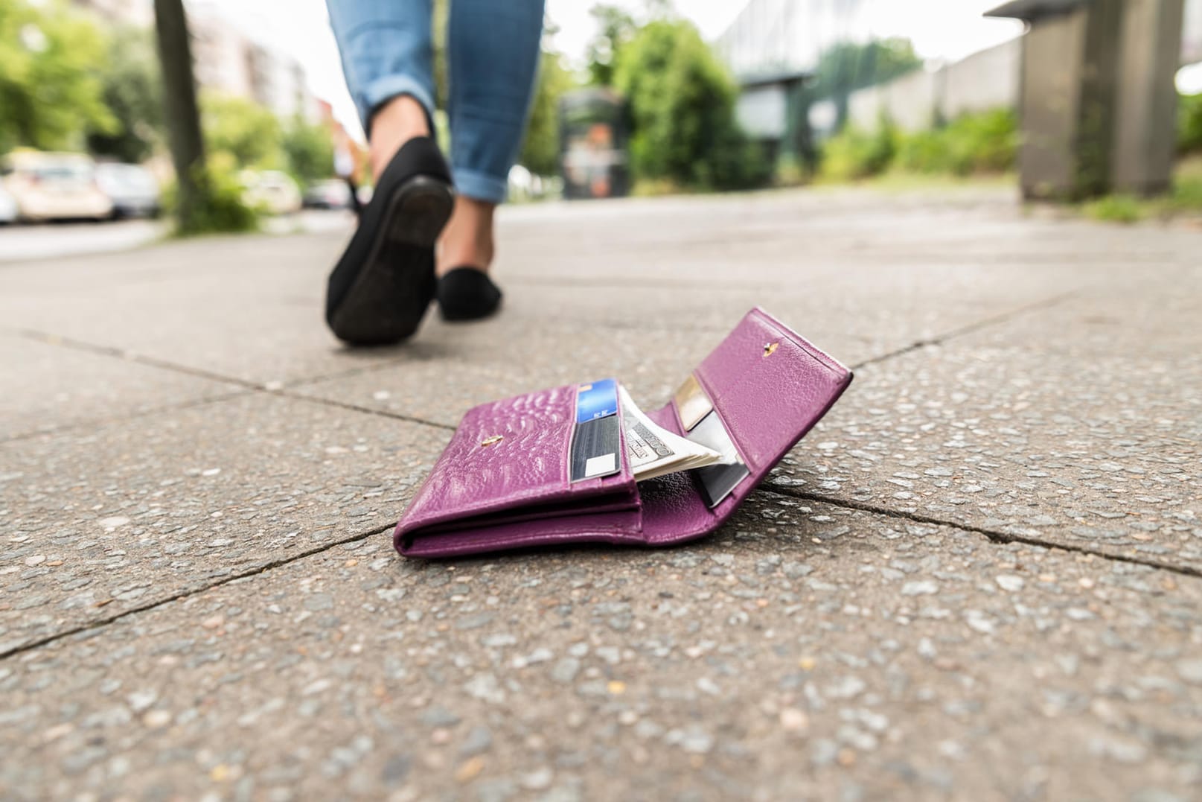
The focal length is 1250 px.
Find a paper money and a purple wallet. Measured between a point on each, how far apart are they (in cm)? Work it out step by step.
Paper money: at (658, 445), depth ≈ 49.0 cm
Purple wallet: at (662, 510), depth ≈ 48.8 cm
Gap in the image plane ≈ 2.5 cm
Depth gap = 49.0 − 48.8 = 0.2 cm
Distance = √(gap in the image plane² + depth gap²) = √(2.5² + 0.2²) = 2.5 cm
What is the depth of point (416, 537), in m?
0.47
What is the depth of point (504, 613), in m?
0.44
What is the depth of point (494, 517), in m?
0.47
